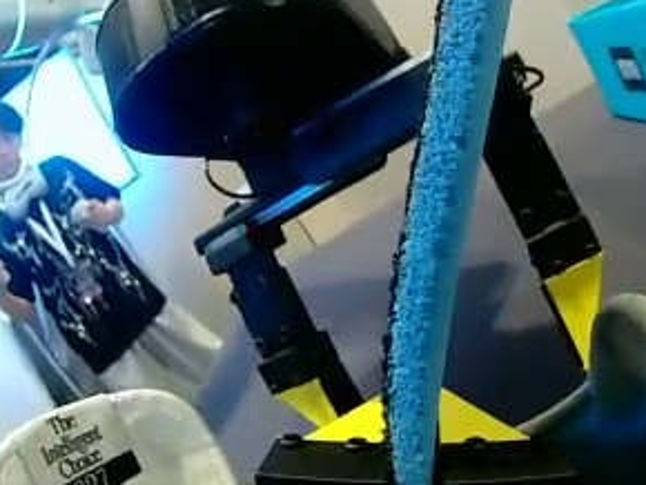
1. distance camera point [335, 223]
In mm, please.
1955 mm.
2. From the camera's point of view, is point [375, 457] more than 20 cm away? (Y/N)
N.
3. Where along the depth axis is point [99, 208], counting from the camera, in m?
1.544 m.
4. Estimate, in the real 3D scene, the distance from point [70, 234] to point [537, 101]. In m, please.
1.699 m.
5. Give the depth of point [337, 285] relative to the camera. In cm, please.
61.2 cm.
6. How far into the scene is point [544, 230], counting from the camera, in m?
0.125 m.
